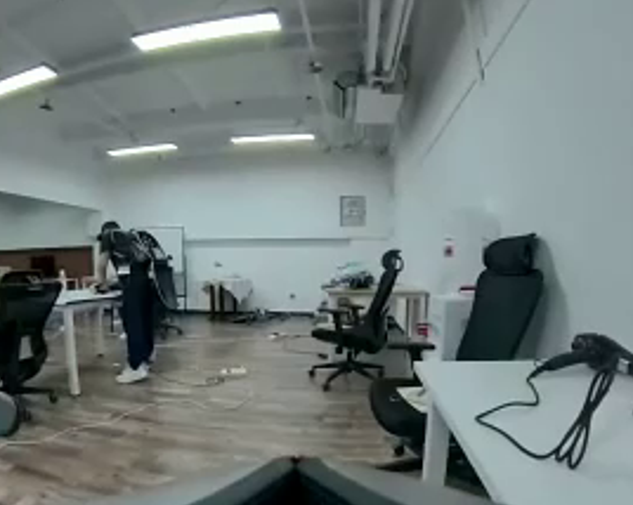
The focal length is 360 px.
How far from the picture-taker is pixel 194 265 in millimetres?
5605

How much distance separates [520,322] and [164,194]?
18.525 feet

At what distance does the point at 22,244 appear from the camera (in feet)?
16.343

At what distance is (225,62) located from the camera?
4.006m

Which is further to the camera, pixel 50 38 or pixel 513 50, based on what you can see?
pixel 50 38

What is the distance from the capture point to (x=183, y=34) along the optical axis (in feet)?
8.744

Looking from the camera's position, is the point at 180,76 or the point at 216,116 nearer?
the point at 180,76

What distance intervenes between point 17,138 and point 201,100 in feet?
9.879

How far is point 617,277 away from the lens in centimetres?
87.9

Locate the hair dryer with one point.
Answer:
(610, 362)

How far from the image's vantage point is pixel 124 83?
4.219m

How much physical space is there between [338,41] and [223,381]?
3.612m

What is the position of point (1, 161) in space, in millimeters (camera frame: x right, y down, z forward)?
(-4687, -1487, 4254)

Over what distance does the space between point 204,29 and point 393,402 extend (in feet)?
9.899

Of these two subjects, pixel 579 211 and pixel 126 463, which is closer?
pixel 579 211

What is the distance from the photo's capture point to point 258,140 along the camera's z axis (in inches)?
214.42

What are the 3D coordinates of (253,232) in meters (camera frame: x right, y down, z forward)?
(-0.988, -0.326, 5.598)

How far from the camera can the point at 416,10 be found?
3.214 metres
